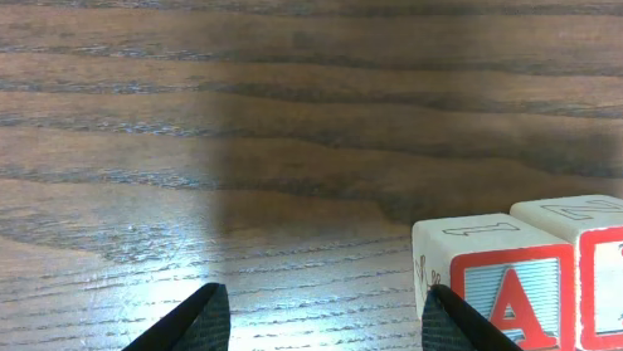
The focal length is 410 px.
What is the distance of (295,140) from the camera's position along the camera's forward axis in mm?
115

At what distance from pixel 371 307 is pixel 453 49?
79 millimetres

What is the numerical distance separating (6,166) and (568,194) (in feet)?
0.527

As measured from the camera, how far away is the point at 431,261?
104 mm

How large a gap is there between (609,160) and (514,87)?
3.8 centimetres

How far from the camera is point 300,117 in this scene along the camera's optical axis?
4.49 inches

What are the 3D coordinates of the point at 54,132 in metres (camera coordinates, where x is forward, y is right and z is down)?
(0.112, -0.070, -0.012)

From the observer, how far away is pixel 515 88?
0.379ft

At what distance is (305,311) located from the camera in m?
0.122

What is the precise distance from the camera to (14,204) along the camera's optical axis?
11.4 cm

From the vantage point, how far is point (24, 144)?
11.2cm

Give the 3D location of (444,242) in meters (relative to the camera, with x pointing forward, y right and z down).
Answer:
(0.099, 0.032, 0.016)

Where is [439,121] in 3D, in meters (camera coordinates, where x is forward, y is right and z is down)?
(0.116, 0.037, -0.016)

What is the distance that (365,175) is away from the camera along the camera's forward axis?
0.117m

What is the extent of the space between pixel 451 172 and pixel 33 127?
117 millimetres

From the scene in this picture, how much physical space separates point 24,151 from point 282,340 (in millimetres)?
89

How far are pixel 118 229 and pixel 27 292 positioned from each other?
3.2cm

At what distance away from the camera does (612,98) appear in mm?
117
